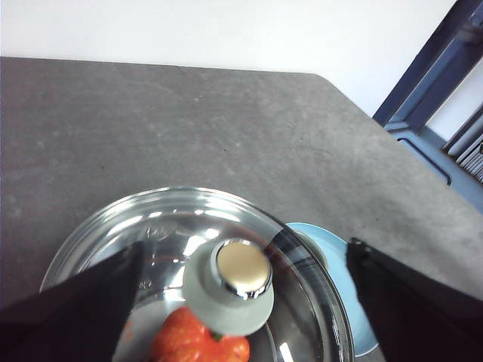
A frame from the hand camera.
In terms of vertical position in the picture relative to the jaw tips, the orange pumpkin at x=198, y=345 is further down.
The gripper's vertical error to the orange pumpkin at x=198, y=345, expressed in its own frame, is 0.143 m down.
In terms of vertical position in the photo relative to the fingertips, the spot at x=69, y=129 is further up.
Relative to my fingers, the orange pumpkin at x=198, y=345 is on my left.
